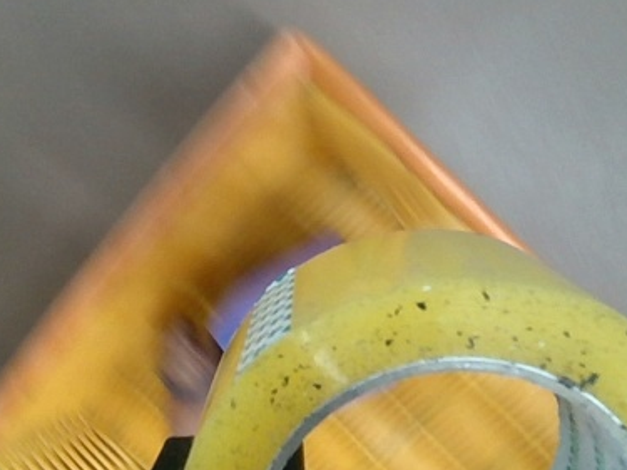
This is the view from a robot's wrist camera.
Depth reading at the tape at pixel [472, 418]? Answer in a sentence. I'd say 35.7cm.
I'm trying to tell which is farther from the camera, the surface at [458, 288] or the surface at [601, 193]. Tell me briefly. Probably the surface at [601, 193].
Estimate depth: the surface at [586, 338]. Answer in a sentence. I'd say 11.2cm.
Depth estimate for the surface at [154, 0], please. Tell me briefly. About 33.6cm.
Could you estimate how far the surface at [188, 397] is from the camera? Answer in a sentence. It's about 29.8cm away.
Let me know the depth of the surface at [570, 328]. Answer in a sentence. It's about 11.1cm away.
